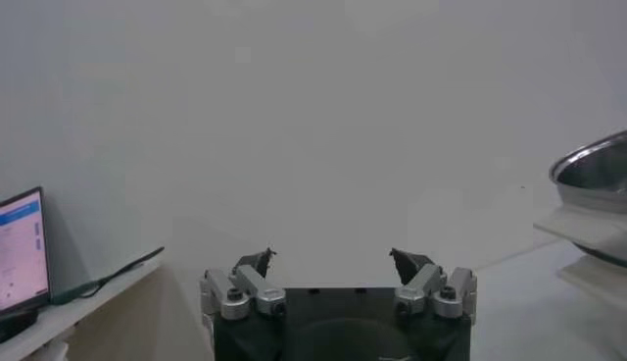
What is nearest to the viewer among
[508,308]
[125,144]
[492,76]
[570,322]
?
[570,322]

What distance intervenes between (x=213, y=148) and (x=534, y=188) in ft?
2.139

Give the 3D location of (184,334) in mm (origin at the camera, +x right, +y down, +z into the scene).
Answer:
(-293, 340, 718)

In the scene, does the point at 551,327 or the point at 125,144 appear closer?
the point at 551,327

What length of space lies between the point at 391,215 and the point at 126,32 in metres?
0.636

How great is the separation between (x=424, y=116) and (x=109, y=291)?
0.663m

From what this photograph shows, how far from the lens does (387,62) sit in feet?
2.009

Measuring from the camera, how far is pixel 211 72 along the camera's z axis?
628 millimetres

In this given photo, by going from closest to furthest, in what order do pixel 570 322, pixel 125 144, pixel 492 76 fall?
pixel 570 322
pixel 492 76
pixel 125 144

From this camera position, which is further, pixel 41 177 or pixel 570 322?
pixel 41 177

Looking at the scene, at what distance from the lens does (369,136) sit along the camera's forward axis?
0.635 meters

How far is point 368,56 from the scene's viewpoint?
61.2cm

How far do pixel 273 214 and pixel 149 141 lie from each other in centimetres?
29.3

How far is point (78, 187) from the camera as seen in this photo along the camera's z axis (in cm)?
67.8

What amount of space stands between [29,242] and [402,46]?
2.832 feet

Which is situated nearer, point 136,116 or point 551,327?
point 551,327

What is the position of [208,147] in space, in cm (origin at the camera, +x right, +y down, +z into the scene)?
(-21.6, -6.9, 65.0)

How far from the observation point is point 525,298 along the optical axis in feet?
1.700

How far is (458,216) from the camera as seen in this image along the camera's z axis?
654 mm

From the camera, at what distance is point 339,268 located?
67.8cm

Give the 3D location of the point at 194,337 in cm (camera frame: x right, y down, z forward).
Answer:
(-27.1, 34.9, 71.8)

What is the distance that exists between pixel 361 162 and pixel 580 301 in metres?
0.405

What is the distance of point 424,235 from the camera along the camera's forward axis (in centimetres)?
66.2
